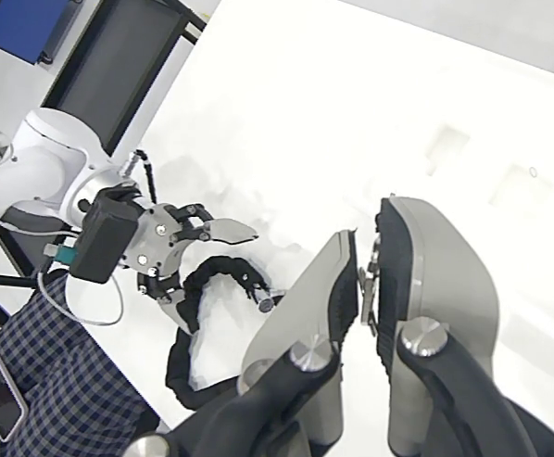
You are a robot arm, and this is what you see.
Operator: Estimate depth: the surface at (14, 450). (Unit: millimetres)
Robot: That's 831 millimetres.
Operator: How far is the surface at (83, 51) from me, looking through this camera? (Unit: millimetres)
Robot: It's roughly 1369 millimetres from the lens.
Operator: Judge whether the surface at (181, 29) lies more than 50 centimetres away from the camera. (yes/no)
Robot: Yes
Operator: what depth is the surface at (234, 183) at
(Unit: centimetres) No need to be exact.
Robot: 63 centimetres from the camera.
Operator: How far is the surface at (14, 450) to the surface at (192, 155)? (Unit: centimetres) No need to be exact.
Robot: About 59 centimetres, straight-line.
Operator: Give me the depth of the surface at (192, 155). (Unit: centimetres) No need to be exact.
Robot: The depth is 69 centimetres.
